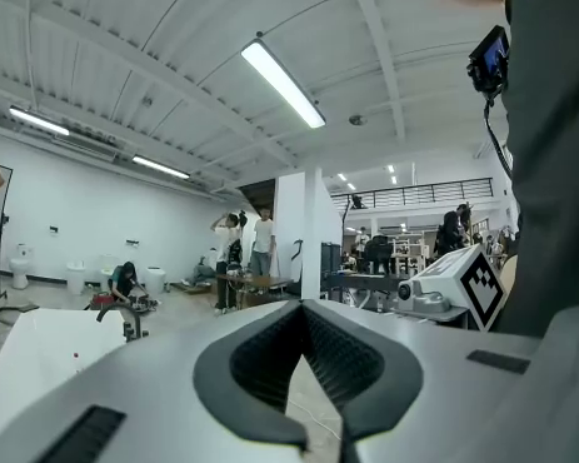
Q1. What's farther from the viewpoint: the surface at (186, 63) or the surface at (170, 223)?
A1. surface at (170, 223)

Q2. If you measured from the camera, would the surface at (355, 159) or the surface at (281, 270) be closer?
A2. surface at (355, 159)

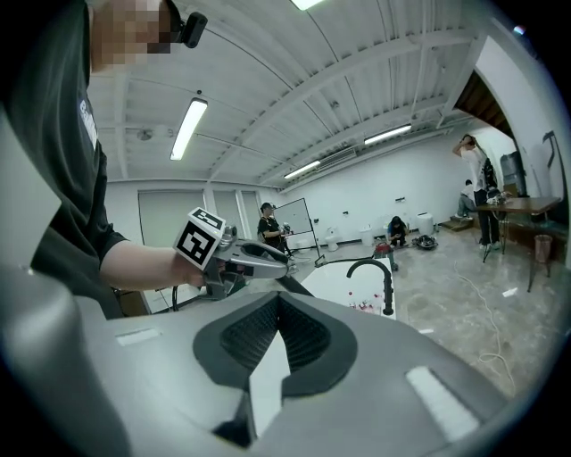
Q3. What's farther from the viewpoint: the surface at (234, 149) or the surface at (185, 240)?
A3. surface at (234, 149)

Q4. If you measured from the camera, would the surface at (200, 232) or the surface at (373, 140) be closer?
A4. surface at (200, 232)

